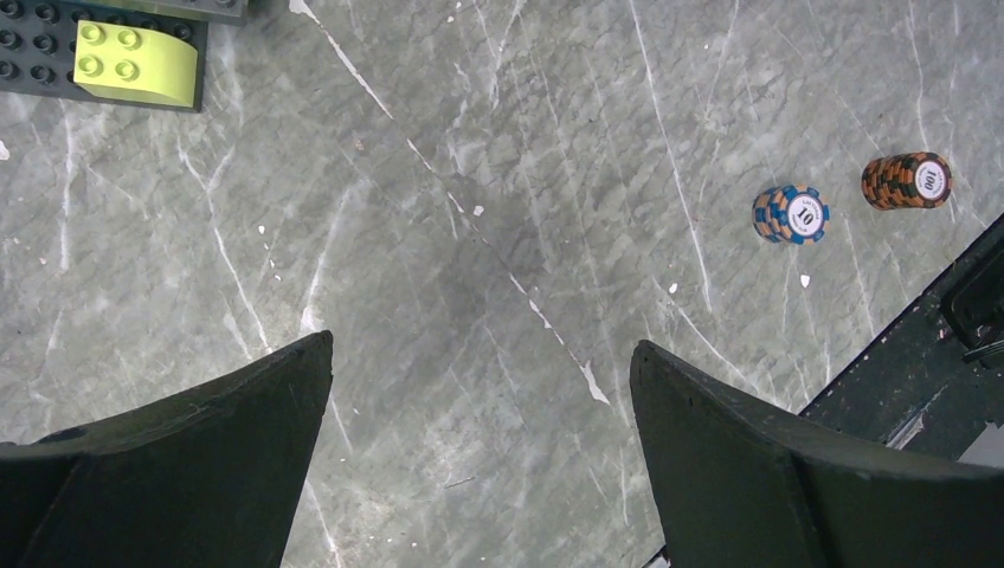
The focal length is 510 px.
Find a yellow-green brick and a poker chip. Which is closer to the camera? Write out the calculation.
Yellow-green brick: pixel (134, 64), depth ≈ 25.5 cm
Poker chip: pixel (908, 178), depth ≈ 35.4 cm
Comparison: 25.5 < 35.4
Closer: yellow-green brick
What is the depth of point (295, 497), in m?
0.126
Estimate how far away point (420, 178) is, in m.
0.315
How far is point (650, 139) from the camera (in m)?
0.347
